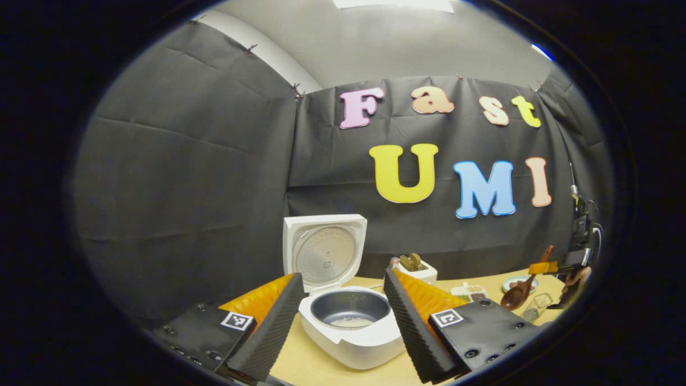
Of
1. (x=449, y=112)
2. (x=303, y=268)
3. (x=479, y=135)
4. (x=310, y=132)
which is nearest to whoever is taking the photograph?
(x=303, y=268)

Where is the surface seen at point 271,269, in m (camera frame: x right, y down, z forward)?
(-0.414, 0.503, 0.906)

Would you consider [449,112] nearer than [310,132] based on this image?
Yes

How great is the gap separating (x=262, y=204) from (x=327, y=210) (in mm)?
368

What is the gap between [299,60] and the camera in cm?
216.6

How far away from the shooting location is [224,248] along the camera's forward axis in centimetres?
64.7

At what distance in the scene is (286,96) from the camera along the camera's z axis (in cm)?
113.1

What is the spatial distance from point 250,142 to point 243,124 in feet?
0.401

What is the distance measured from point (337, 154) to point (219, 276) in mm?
967

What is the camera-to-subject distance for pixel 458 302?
0.241 feet

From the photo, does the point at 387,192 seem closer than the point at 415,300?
No

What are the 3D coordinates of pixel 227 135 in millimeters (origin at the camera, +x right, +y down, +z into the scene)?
(-543, -306, 682)

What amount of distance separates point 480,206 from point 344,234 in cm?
72.3

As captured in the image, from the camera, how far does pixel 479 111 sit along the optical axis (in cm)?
75.3

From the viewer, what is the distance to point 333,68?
2.337 m

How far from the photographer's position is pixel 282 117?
1.101 meters

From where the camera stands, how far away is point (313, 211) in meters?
1.038

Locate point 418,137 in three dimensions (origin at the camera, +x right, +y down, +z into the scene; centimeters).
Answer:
(41.5, -34.5, 88.7)

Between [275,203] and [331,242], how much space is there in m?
0.642

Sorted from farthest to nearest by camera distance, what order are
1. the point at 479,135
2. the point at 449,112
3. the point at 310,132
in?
the point at 310,132 > the point at 449,112 > the point at 479,135

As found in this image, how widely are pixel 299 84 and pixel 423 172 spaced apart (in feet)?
4.533

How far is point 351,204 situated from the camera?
97.2 cm

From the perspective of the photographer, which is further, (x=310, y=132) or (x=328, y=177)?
(x=310, y=132)
